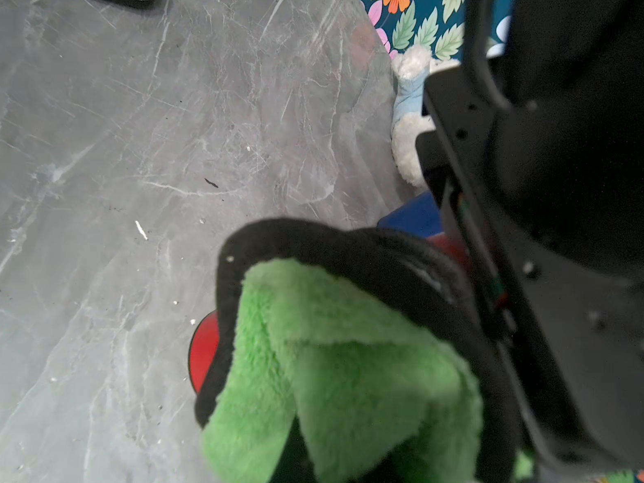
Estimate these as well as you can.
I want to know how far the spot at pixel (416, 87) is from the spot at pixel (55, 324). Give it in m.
Around 0.460 metres, point to point.
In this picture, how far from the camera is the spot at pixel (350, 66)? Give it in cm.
Somewhere near 49.9 centimetres.
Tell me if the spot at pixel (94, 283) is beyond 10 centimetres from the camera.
yes
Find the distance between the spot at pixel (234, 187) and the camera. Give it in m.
The spot at pixel (234, 187) sits about 0.311 metres away.
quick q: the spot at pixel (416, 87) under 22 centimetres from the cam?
no
